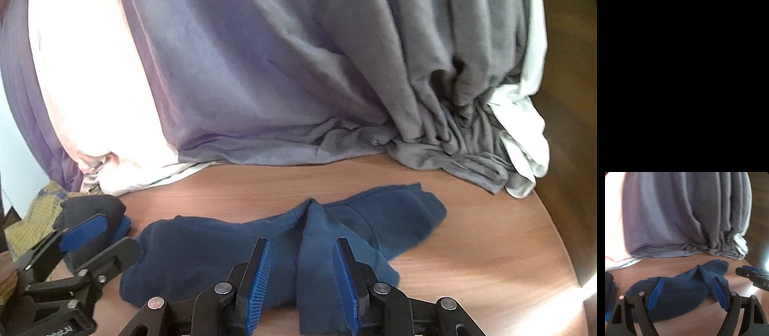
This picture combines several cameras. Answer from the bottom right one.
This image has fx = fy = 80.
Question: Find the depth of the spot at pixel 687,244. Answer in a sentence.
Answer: I'd estimate 20.1 in.

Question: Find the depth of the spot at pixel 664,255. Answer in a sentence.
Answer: I'd estimate 17.9 in.

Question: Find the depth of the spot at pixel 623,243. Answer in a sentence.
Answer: I'd estimate 13.4 in.

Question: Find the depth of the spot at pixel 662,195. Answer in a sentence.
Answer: I'd estimate 10.8 in.

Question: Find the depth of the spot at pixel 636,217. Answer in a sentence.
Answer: I'd estimate 10.2 in.

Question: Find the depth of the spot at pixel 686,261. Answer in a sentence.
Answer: I'd estimate 16.8 in.

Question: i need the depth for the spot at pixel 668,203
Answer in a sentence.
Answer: It's about 12.4 in away.

